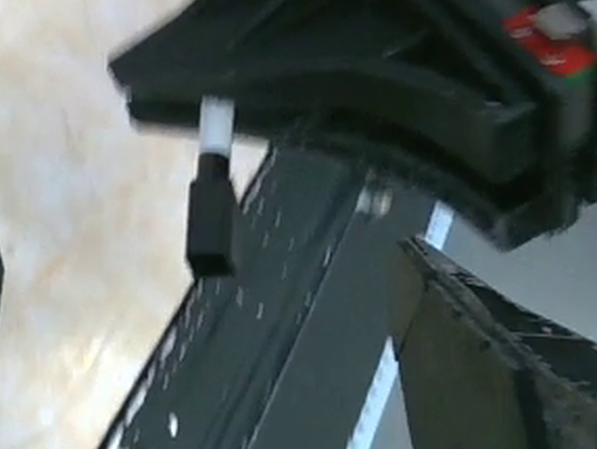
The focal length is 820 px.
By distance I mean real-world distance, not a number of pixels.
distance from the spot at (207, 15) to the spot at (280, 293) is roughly 244 millimetres
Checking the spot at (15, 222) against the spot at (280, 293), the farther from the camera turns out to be the spot at (280, 293).
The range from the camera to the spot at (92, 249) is 399 millimetres.
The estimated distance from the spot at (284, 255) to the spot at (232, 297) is 44 millimetres.
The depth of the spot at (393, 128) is 217 millimetres.
